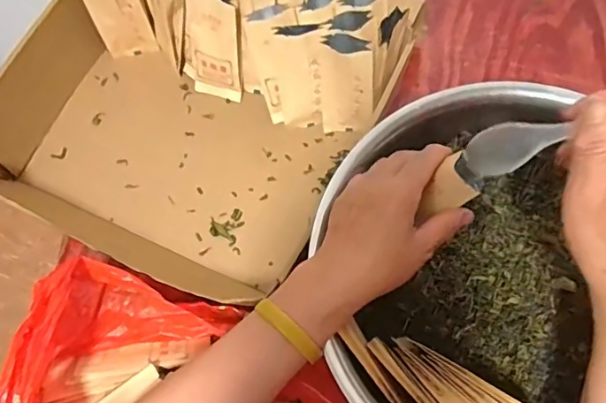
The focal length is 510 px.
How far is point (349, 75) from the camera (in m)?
0.472
